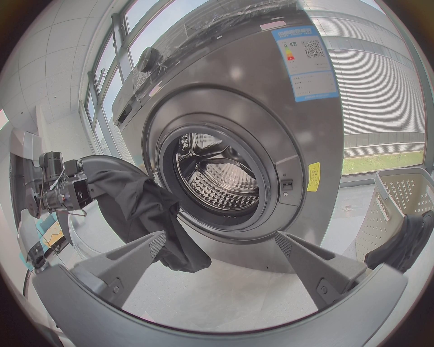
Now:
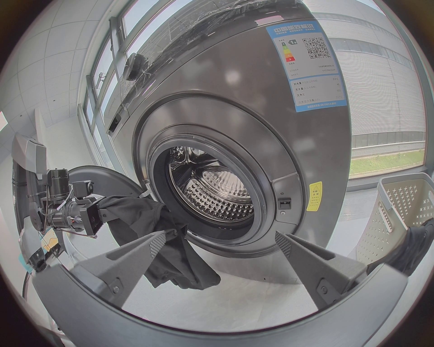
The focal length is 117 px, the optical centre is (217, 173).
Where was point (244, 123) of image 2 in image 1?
[250, 111]
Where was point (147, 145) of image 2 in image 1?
[158, 134]
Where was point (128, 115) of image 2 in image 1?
[139, 106]
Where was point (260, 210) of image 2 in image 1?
[264, 191]
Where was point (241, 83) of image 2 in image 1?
[248, 77]
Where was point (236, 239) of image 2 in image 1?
[240, 224]
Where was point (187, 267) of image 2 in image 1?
moved
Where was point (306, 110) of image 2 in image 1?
[304, 100]
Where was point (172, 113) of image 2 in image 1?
[184, 103]
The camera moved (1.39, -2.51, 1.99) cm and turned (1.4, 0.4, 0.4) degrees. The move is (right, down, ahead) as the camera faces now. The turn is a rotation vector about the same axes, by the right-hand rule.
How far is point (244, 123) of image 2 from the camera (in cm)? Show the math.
In image 1: (250, 111)
Lens distortion: too large to triangulate
Estimated depth ≈ 14.5 cm
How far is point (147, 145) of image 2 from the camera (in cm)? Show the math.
In image 1: (158, 134)
Lens distortion: too large to triangulate
Estimated depth ≈ 25.8 cm
